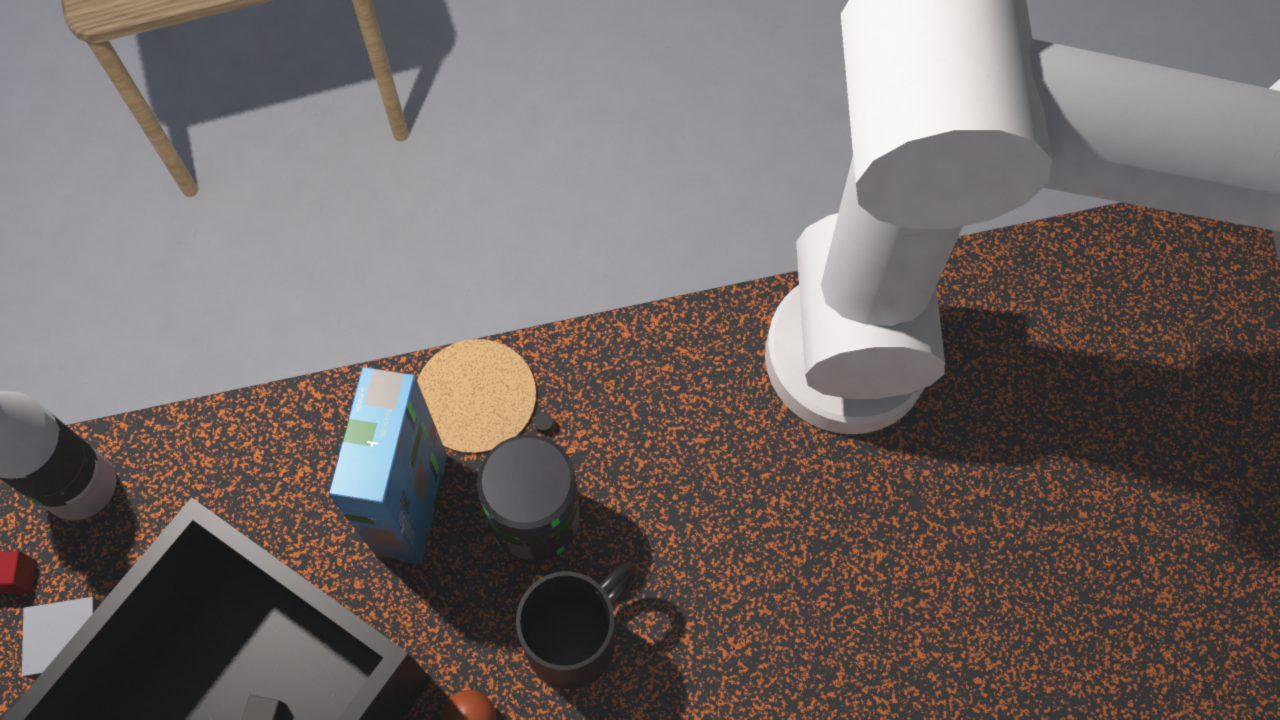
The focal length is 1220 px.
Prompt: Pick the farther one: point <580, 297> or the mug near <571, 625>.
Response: Of point <580, 297> and the mug near <571, 625>, the one sitting further away is point <580, 297>.

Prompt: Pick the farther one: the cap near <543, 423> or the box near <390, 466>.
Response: Of the cap near <543, 423> and the box near <390, 466>, the one sitting further away is the cap.

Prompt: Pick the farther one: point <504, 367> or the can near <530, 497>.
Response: Of point <504, 367> and the can near <530, 497>, the one sitting further away is point <504, 367>.

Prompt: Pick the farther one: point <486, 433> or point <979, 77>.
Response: Of point <486, 433> and point <979, 77>, the one sitting further away is point <486, 433>.

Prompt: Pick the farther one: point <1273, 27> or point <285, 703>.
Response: Of point <1273, 27> and point <285, 703>, the one sitting further away is point <1273, 27>.

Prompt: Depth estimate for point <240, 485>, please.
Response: Point <240, 485> is at a depth of 102.3 cm.

